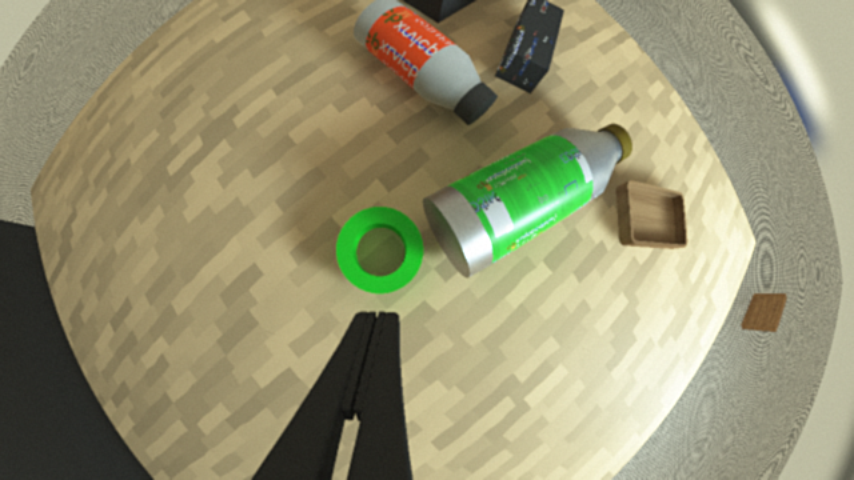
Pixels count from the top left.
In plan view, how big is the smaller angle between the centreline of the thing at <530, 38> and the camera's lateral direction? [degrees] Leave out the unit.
68
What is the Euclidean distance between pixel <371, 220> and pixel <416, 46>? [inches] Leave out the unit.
4.7
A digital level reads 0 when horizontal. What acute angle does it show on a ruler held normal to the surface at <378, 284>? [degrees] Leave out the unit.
90
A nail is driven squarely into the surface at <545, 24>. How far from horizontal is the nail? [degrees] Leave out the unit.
90
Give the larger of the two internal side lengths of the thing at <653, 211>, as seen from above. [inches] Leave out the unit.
3.0
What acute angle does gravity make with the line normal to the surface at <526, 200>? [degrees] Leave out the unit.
9
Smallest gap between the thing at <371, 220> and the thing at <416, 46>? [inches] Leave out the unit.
3.0
